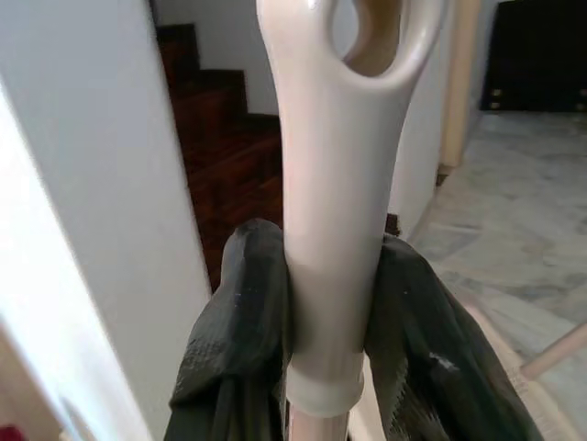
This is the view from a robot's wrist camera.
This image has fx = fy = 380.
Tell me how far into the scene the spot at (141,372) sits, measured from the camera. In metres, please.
Approximately 0.436 m.
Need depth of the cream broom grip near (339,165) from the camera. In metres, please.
Close to 0.063 m.
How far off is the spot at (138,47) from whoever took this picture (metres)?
The depth is 0.345 m.
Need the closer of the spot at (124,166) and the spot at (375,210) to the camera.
the spot at (375,210)
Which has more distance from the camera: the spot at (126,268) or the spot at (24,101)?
I'd go with the spot at (126,268).
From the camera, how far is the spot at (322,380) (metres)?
The depth is 0.089 m.
